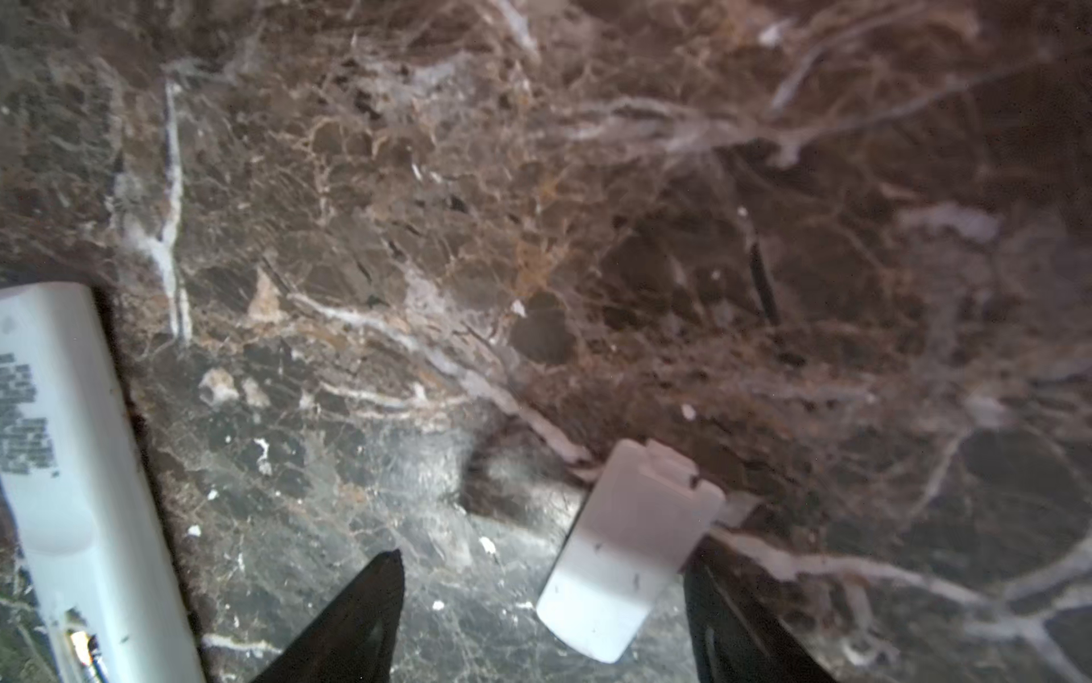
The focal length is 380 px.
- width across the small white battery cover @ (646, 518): 2.6 cm
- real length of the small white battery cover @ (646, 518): 6.0 cm
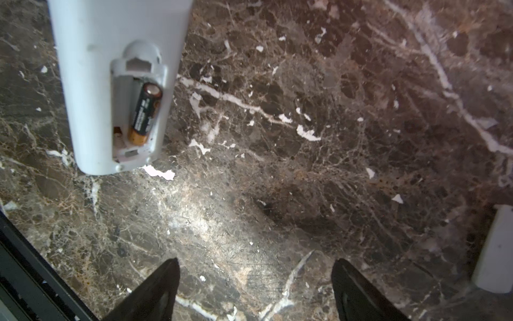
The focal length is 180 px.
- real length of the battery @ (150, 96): 3.9 cm
